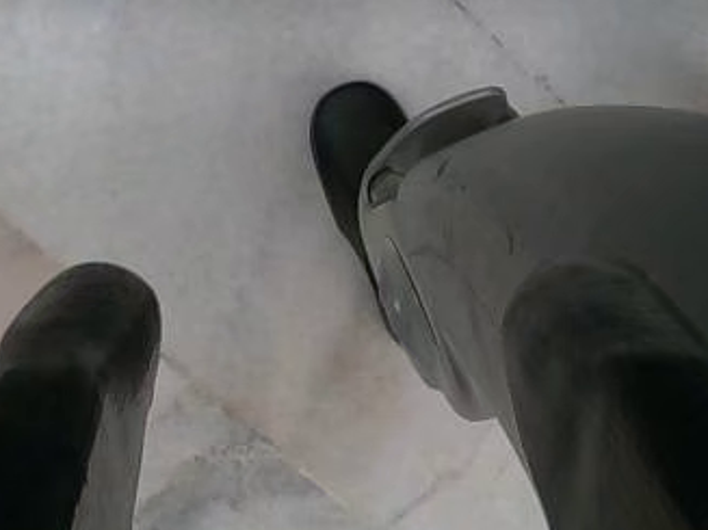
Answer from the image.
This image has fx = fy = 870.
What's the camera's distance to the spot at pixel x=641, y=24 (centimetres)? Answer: roughly 60.2 cm
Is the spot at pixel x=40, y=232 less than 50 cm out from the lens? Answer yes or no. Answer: no
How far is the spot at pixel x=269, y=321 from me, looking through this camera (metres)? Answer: roughly 0.620 m
